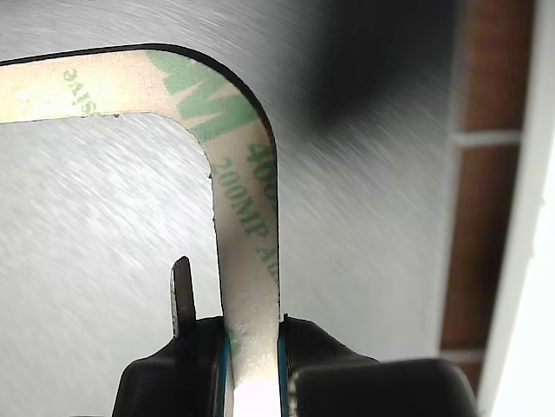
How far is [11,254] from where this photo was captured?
0.593 feet

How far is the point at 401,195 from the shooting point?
0.18 metres

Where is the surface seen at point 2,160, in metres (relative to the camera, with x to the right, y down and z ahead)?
(-0.087, -0.019, 0.161)

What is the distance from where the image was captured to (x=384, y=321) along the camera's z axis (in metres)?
0.21

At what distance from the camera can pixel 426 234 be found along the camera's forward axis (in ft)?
0.62

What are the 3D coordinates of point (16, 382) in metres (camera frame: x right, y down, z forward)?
(-0.116, 0.068, 0.220)

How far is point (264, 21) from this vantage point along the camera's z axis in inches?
5.79

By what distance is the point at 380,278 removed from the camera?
0.649 ft

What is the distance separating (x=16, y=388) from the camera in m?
0.22

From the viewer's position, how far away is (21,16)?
0.448 ft

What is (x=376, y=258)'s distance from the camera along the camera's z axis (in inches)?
7.62

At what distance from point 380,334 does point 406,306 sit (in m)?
0.01

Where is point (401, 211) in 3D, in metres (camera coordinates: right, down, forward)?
(0.035, -0.003, 0.184)
